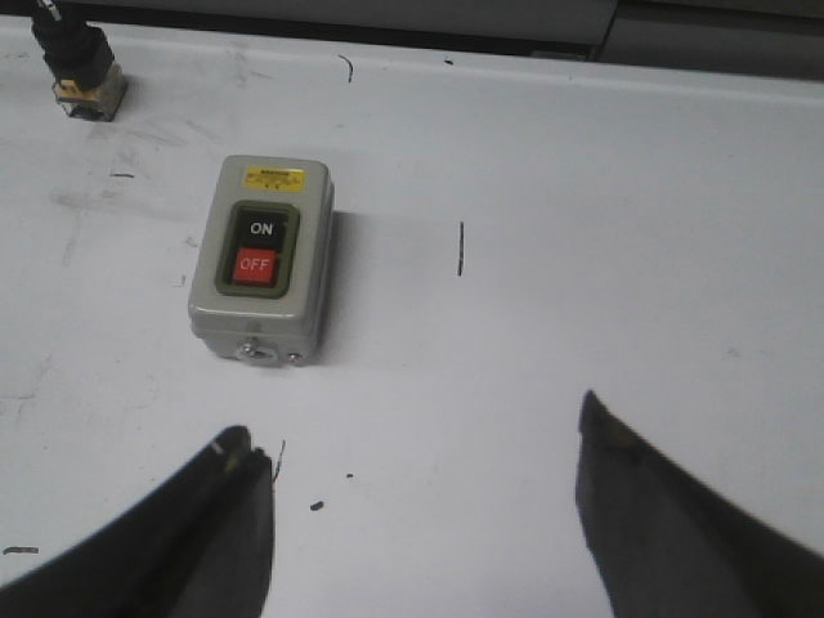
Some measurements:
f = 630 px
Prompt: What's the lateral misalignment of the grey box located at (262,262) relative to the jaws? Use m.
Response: left: 0.073 m

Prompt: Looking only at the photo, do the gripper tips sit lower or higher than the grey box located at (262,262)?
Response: lower

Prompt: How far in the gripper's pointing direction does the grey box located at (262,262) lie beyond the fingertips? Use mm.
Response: 186 mm

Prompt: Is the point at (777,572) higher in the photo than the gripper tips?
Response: no

